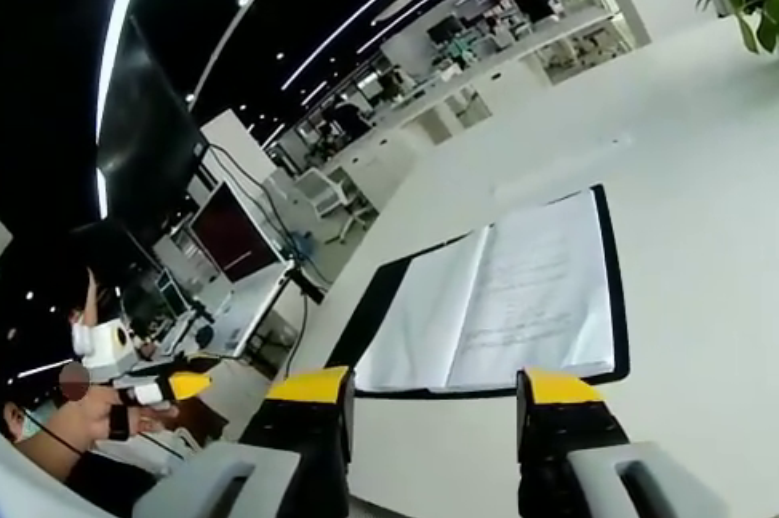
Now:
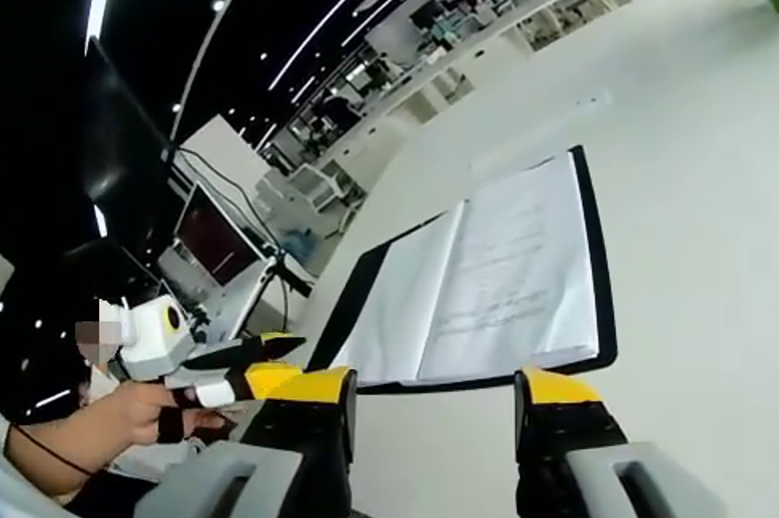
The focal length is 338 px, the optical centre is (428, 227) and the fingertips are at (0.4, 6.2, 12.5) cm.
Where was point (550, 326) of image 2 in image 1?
[574, 344]
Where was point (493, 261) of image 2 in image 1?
[520, 284]
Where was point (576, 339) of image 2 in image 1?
[596, 356]
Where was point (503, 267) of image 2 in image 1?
[530, 291]
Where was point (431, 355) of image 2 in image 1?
[459, 366]
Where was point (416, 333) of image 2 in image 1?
[445, 345]
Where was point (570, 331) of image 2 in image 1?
[590, 349]
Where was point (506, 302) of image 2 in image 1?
[532, 322]
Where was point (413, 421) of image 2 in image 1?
[427, 423]
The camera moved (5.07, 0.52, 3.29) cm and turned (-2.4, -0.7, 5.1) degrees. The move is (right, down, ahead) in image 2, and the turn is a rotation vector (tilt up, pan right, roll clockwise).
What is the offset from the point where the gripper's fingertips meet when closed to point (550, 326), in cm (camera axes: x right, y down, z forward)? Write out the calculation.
Match in image 1: (574, 344)
Lens distortion: too large to triangulate
Estimated depth: about 25.5 cm
Right of the camera: about 10.0 cm
Down from the camera: about 8.0 cm
From the fingertips = (right, down, depth) - fingertips = (10.0, 8.0, 25.5) - (0.4, 6.2, 12.5) = (9.6, 1.8, 13.0) cm
Would closing now pinch that exact spot? no
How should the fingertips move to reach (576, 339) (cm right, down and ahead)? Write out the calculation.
Match in image 1: (596, 356)
Lens distortion: too large to triangulate
Estimated depth: about 22.7 cm
Right of the camera: about 11.1 cm
Down from the camera: about 8.4 cm
From the fingertips = (right, down, depth) - fingertips = (11.1, 8.4, 22.7) - (0.4, 6.2, 12.5) = (10.7, 2.2, 10.2) cm
Would closing now pinch that exact spot? no
